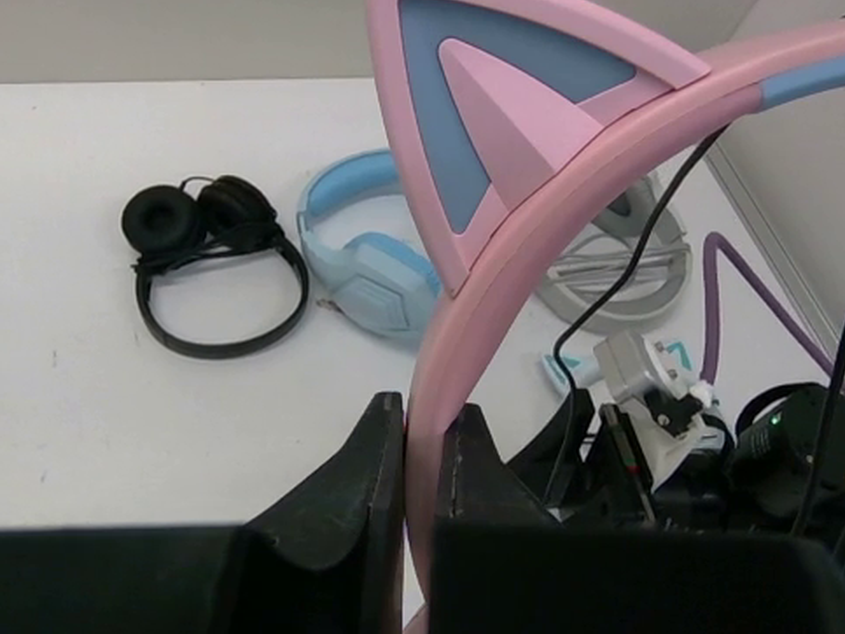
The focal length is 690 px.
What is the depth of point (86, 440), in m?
0.54
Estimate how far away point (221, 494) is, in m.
0.55
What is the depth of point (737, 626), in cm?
3.2
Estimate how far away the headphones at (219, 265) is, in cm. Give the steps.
True span: about 14.1 cm
Endpoints: (136, 283), (296, 250)
Span in the image = sqrt((296 - 136)^2 + (283 - 250)^2) = 163 px
Distance = focal length * true span / span in the image = 690 * 14.1 / 163 = 59.7 cm
